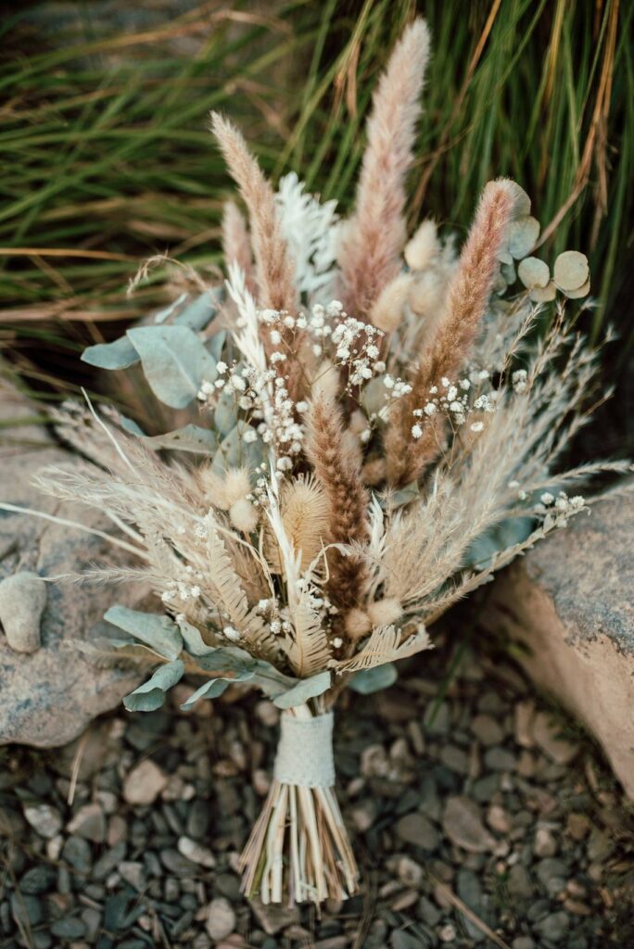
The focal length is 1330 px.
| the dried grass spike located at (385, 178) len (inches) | 6.5 |
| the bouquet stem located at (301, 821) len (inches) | 4.3 |
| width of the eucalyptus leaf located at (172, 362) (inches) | 1.5 |
